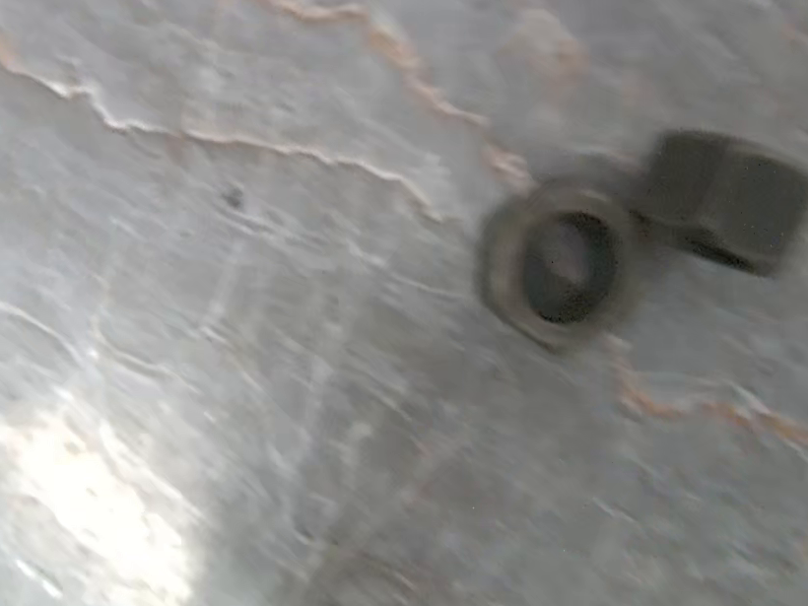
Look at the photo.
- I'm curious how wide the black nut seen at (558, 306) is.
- 0.8in, roughly.
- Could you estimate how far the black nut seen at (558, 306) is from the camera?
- Depth: 3.9in.
